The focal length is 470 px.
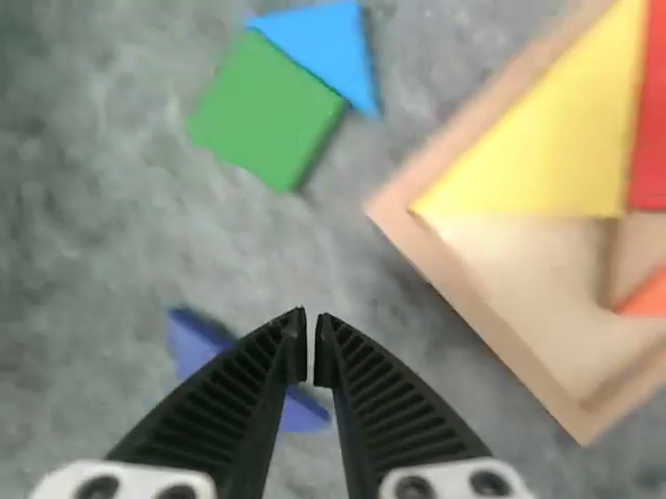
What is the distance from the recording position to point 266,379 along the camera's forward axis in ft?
0.33

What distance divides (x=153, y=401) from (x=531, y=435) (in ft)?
0.46

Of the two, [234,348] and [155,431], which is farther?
[234,348]

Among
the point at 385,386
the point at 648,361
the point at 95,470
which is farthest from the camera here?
the point at 648,361

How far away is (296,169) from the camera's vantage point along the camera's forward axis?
0.483ft

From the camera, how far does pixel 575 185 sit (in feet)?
0.49

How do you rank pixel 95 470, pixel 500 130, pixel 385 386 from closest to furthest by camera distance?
pixel 95 470 → pixel 385 386 → pixel 500 130

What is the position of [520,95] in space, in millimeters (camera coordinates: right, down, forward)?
(59, -46, 145)

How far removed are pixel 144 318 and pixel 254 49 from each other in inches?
3.75

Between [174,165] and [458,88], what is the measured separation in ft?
0.31

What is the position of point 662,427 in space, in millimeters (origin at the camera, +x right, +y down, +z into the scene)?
(129, 71, 182)

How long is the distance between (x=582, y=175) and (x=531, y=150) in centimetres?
1.8

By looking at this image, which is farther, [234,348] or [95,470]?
[234,348]

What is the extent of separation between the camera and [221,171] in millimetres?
154

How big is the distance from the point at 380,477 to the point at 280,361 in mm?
39

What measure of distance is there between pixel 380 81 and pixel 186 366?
0.11 metres

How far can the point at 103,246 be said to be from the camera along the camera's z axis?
0.16 meters

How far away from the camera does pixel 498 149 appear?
0.483 ft

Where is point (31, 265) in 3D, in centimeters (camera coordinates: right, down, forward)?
(-9.7, 0.7, 15.7)

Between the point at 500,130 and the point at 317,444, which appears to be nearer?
the point at 500,130

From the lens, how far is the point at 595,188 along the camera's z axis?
0.15 m

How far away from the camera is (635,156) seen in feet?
0.48

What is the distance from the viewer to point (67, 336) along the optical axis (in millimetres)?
162
